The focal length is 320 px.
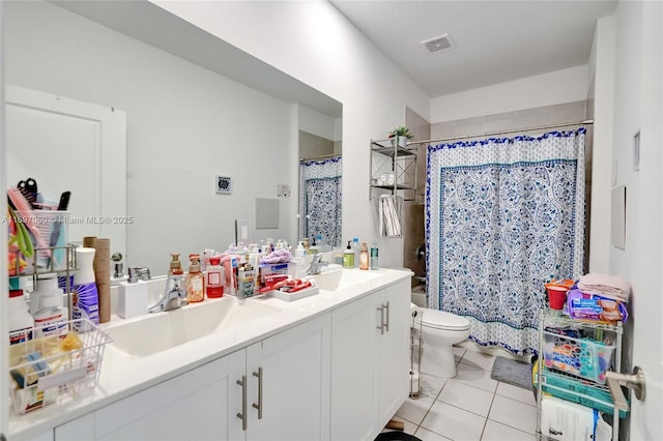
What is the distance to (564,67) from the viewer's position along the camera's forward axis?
116 inches

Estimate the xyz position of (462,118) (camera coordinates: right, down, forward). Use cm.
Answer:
(144, -113, 350)

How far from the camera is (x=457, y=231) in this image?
2.79 meters

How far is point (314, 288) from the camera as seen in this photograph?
1.48 metres

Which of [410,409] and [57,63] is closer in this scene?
[57,63]

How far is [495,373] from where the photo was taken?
96.9 inches

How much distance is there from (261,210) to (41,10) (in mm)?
1045

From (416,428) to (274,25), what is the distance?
2375 mm

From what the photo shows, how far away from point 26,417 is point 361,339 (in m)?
1.15

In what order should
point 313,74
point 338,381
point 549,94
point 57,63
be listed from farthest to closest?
point 549,94
point 313,74
point 338,381
point 57,63

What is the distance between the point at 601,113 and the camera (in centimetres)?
225

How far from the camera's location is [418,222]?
133 inches

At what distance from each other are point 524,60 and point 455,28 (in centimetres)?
92

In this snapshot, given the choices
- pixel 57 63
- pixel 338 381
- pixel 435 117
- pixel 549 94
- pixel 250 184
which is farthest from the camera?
pixel 435 117

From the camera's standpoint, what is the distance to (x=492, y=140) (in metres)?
2.65

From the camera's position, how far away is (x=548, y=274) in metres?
2.47

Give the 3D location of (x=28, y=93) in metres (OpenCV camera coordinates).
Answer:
(-0.90, -0.38, 0.94)

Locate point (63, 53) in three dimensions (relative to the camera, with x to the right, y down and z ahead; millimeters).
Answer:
(-848, -530, 1005)

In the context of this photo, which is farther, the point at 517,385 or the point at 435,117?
the point at 435,117

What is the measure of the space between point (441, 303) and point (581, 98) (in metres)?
2.30

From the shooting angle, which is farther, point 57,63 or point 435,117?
point 435,117

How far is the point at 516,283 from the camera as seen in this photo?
8.50 ft

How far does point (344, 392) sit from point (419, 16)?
94.5 inches
